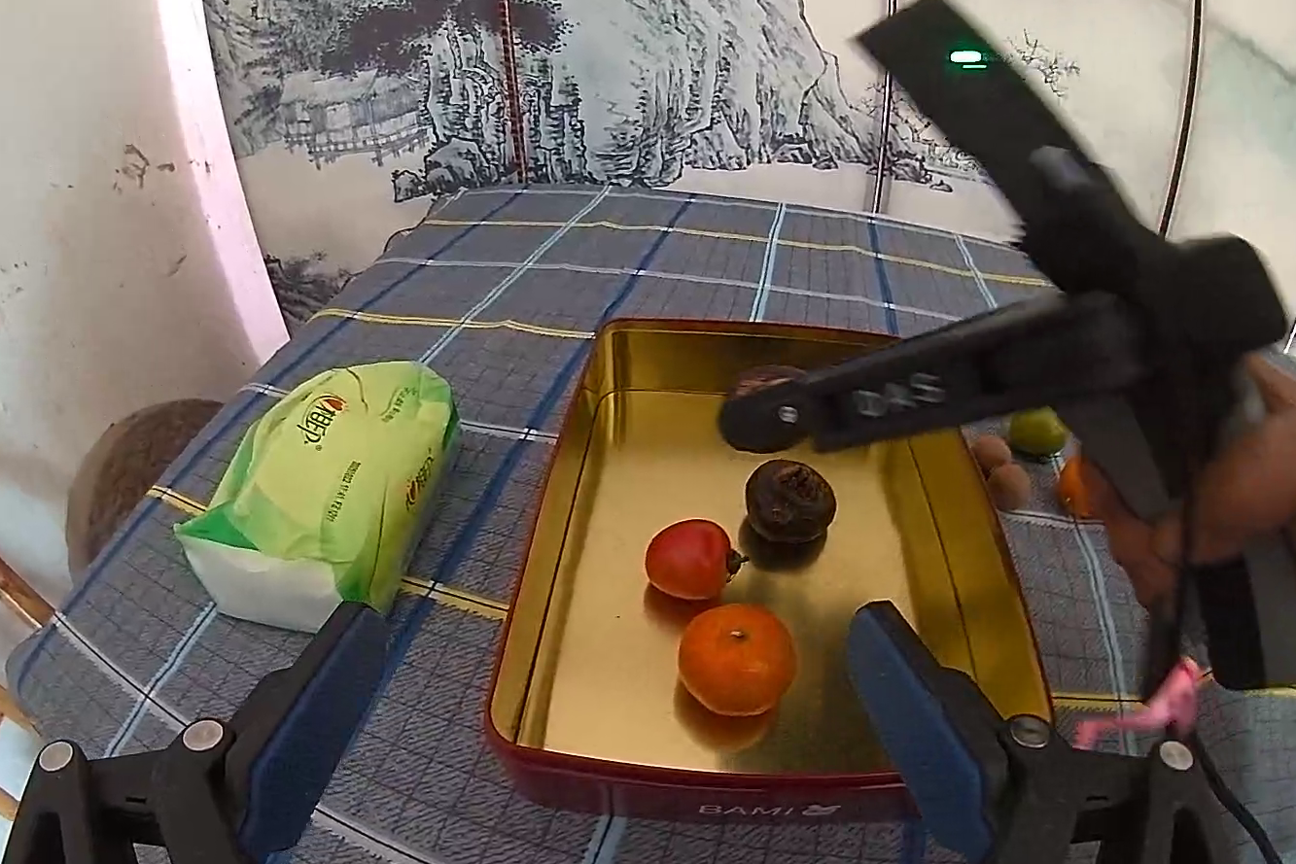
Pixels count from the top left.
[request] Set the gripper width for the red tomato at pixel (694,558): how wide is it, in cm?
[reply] 3.2 cm
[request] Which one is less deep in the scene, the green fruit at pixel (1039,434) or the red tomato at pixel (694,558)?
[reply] the red tomato
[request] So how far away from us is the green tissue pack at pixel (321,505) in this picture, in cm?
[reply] 21.0 cm
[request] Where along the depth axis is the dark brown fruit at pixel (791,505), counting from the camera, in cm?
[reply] 24.6 cm
